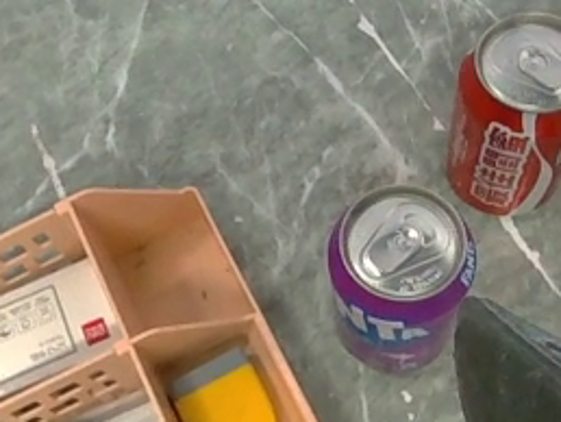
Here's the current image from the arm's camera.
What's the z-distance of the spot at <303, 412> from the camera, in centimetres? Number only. 41.9
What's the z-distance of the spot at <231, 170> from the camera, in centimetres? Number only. 52.1
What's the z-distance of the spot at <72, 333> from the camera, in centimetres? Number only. 44.6
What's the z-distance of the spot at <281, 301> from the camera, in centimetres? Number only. 48.5
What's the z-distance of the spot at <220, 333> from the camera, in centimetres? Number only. 43.1
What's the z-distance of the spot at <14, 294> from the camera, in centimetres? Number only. 45.5
